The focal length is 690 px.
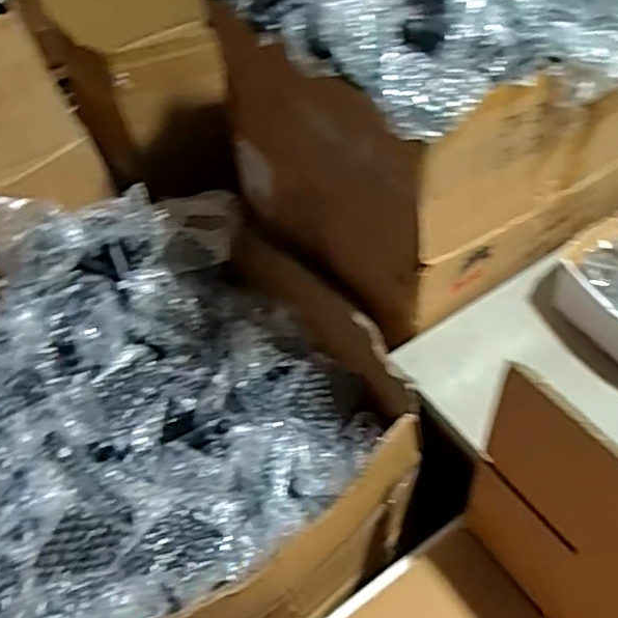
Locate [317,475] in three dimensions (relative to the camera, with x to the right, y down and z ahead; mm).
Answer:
(14, 182, 781)

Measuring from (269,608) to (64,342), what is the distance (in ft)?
1.360

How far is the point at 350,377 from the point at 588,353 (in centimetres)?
27.4

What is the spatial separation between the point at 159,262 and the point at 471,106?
0.504 m

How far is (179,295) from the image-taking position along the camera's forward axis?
0.898 meters

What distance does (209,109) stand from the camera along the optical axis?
107.9 cm

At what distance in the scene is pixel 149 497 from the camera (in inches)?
31.15

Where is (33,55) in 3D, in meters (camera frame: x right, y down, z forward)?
(-0.333, -0.315, 0.883)

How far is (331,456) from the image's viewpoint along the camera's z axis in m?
0.790

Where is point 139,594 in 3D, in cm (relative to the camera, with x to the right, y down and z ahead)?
(-15.7, 27.1, 70.8)

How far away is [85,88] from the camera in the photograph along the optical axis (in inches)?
39.89

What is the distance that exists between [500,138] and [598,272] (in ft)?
0.662

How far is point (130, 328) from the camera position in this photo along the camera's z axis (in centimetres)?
91.3

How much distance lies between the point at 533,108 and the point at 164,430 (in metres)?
0.566

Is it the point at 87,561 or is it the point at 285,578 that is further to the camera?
the point at 87,561

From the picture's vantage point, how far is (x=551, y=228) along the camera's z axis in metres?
0.799

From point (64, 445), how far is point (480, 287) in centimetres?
51.0

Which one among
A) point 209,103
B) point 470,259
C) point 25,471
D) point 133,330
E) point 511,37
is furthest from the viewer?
point 209,103

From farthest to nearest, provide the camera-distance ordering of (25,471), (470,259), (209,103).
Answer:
(209,103) > (25,471) > (470,259)

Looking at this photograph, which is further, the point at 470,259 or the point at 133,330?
the point at 133,330

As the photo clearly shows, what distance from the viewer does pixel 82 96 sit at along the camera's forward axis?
1024 millimetres

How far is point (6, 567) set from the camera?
30.16 inches
